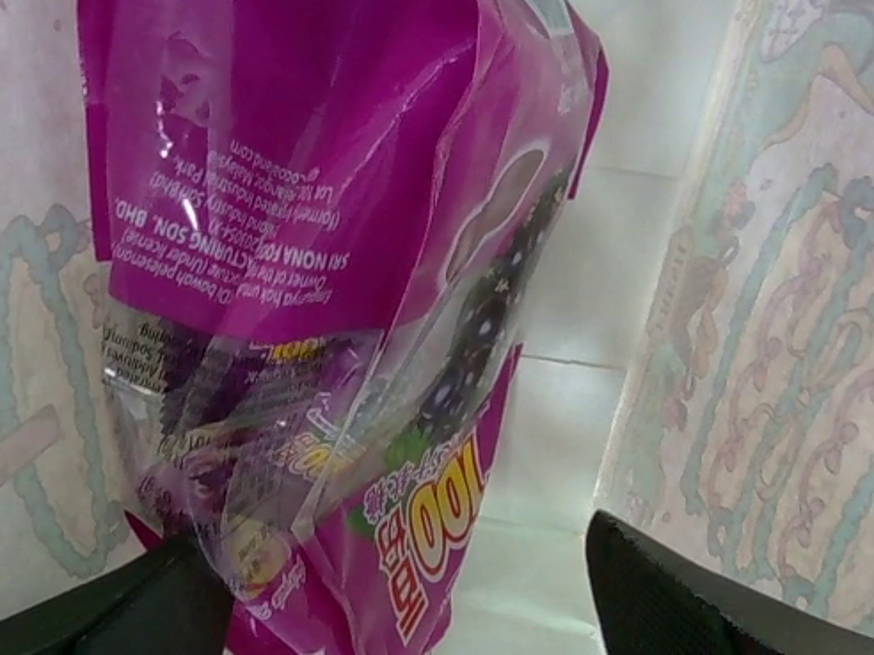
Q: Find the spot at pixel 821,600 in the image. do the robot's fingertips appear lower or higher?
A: higher
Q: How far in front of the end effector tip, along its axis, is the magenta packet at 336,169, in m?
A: about 0.005 m
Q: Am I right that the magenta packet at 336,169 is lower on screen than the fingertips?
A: no
